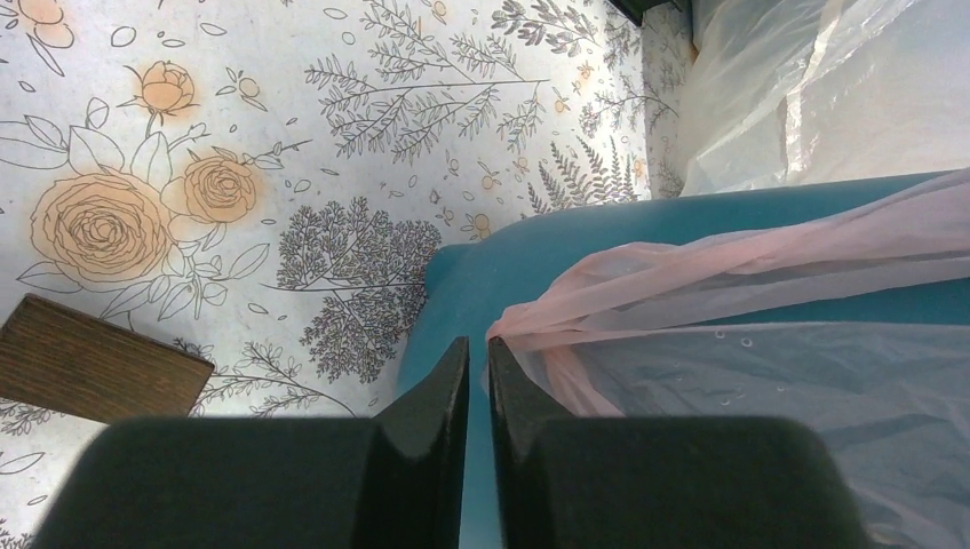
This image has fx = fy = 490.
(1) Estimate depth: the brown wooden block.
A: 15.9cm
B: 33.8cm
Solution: A: 15.9cm
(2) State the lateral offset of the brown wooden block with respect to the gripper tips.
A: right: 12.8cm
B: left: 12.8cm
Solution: B: left: 12.8cm
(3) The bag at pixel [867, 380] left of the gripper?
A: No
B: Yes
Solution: A: No
